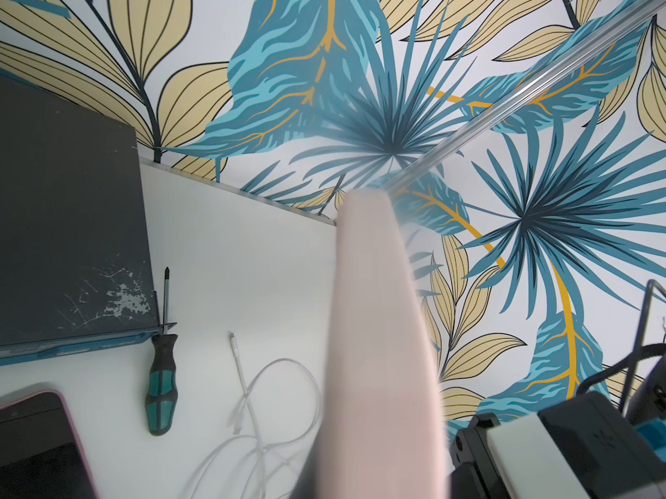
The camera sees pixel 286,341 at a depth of 53 cm.
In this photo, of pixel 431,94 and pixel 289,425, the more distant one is pixel 431,94.
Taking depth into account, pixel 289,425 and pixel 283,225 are 39 cm apart.
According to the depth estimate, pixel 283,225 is 68 cm from the camera.
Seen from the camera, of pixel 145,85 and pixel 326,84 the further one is pixel 326,84.
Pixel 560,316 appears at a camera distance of 56 cm.
